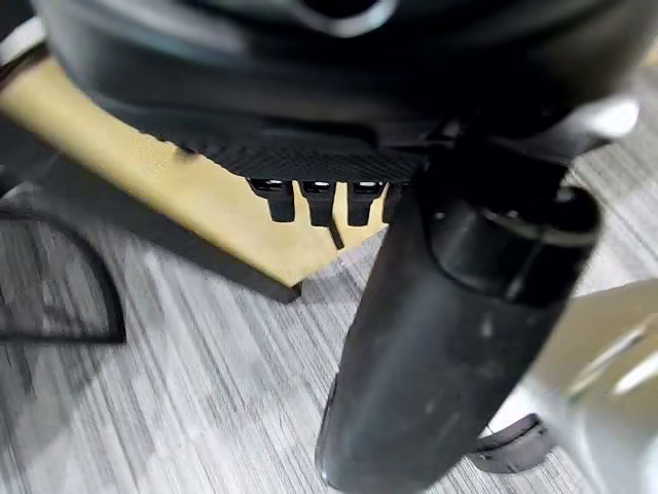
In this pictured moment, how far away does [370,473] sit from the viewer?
8.2 centimetres

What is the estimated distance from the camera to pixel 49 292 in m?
0.773

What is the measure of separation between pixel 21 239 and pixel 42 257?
0.319 feet

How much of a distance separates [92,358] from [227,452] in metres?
0.398

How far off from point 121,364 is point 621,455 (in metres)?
0.864

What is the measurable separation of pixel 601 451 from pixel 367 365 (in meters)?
0.190

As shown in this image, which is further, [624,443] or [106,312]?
[106,312]

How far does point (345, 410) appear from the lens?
7.9 centimetres

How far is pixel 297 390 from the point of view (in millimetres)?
637

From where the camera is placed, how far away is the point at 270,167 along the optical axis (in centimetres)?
7.8

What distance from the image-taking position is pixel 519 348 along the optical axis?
53mm

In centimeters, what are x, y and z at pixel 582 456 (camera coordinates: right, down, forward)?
(14.1, 11.7, 18.6)

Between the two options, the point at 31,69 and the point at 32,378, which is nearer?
the point at 31,69

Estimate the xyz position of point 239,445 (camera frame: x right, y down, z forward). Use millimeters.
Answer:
(-214, 371, 629)

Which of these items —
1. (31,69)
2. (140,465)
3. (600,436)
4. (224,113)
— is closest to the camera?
(224,113)

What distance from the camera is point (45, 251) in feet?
2.628

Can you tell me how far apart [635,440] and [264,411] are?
2.010 ft

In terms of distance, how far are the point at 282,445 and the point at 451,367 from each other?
671 mm

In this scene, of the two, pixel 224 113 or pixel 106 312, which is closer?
pixel 224 113

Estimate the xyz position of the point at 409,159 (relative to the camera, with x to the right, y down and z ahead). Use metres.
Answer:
(0.013, -0.020, 0.063)

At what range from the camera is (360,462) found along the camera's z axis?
3.23 inches

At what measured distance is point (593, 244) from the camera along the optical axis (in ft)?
0.154

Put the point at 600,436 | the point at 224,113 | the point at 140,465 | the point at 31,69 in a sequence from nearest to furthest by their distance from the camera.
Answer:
the point at 224,113
the point at 31,69
the point at 600,436
the point at 140,465
